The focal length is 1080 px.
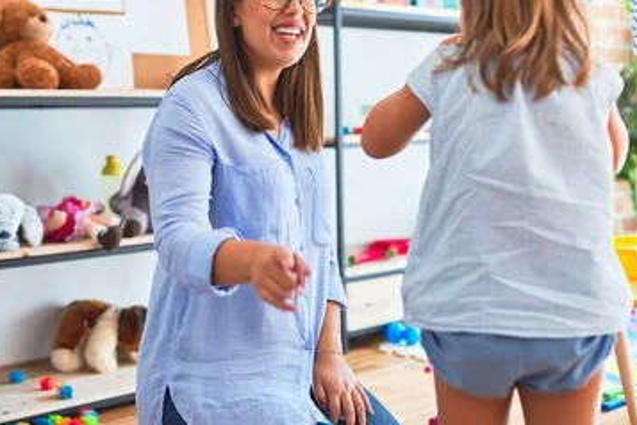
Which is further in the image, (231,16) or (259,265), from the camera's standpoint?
(231,16)

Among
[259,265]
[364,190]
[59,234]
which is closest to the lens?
[259,265]

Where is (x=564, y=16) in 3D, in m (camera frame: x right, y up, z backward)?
(0.30, 0.24, -1.30)

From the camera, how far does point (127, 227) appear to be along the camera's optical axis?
9.55ft

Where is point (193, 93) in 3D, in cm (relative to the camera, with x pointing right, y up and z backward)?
(-19, 18, -168)

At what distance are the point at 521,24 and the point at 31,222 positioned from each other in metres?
1.80

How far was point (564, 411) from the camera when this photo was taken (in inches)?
52.5

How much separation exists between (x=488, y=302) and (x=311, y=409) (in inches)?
21.1

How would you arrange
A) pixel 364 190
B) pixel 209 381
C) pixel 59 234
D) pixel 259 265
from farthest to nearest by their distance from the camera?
pixel 364 190 > pixel 59 234 > pixel 209 381 > pixel 259 265

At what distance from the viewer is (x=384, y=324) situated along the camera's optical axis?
3.59 meters

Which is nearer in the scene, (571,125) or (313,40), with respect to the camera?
(571,125)

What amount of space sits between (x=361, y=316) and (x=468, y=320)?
2.31 metres

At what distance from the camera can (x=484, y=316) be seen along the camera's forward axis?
4.13 feet

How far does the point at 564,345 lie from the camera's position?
127 centimetres

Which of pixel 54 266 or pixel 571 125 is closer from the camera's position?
pixel 571 125

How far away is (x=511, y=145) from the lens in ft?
4.18

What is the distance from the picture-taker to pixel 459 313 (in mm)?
1275

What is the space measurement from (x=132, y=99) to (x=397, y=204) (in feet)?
4.71

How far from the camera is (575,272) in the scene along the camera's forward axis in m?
1.27

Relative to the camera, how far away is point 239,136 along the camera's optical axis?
1.72 metres

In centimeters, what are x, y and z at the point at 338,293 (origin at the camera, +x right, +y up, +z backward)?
(3, -14, -191)

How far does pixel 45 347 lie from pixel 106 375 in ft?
0.99

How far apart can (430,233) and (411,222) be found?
9.26ft
